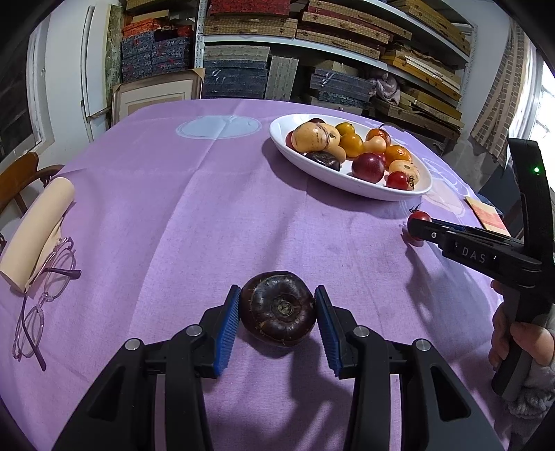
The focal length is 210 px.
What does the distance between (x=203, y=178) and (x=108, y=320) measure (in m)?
0.18

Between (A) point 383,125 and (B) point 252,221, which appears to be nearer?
(B) point 252,221

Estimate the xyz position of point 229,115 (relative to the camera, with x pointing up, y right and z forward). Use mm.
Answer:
(271, -110, 412)

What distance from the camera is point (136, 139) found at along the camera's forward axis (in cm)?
30.1

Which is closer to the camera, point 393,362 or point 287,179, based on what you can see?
point 393,362

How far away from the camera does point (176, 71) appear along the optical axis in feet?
2.85

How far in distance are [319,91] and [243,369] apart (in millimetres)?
1401

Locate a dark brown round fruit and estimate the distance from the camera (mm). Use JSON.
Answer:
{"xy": [278, 309], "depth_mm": 104}

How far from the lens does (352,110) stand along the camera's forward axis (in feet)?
3.80

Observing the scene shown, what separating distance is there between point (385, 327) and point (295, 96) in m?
1.50

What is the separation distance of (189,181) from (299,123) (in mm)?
222

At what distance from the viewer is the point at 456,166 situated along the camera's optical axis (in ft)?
4.03

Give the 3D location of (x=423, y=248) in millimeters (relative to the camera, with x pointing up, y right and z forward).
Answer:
(-13, 160, 196)

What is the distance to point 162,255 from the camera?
150mm

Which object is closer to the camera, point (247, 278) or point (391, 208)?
point (247, 278)

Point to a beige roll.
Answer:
[35,236]

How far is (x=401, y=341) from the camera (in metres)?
0.12

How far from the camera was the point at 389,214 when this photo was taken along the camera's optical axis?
0.23 metres

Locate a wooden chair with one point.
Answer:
(17, 173)

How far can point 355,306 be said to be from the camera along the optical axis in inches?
5.63
